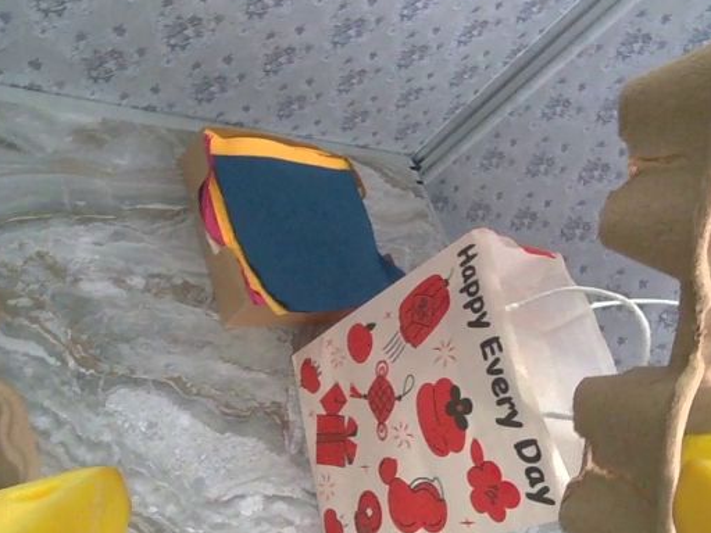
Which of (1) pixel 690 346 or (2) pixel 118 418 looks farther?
(2) pixel 118 418

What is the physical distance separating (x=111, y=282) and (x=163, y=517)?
20.6cm

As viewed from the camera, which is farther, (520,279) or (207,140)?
(207,140)

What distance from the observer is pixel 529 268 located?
0.424m

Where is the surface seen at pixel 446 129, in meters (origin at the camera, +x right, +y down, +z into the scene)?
(0.153, -0.229, 0.916)

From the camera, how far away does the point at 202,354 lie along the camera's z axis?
0.512 meters

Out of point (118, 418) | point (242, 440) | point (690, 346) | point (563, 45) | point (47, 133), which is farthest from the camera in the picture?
point (563, 45)

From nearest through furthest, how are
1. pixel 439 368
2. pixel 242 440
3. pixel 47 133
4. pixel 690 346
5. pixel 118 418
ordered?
pixel 690 346 → pixel 439 368 → pixel 118 418 → pixel 242 440 → pixel 47 133

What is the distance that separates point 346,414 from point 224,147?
1.001ft

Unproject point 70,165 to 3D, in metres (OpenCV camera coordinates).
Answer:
(-0.267, -0.094, 0.530)

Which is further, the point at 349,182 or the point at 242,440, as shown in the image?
the point at 349,182

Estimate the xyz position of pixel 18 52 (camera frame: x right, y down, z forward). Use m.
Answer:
(-0.310, -0.198, 0.527)

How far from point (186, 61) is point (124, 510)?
594 millimetres

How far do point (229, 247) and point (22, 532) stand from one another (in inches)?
18.33

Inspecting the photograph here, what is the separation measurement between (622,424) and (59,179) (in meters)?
0.514

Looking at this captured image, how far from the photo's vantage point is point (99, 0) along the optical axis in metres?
0.511

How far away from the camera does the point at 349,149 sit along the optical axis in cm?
84.0

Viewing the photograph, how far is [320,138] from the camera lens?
0.815 m

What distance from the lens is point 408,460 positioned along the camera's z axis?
0.417m

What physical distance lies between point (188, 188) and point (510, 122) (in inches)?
20.73

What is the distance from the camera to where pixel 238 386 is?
518 millimetres

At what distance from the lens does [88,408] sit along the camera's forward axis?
1.415ft

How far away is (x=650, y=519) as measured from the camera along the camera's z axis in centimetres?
16.2
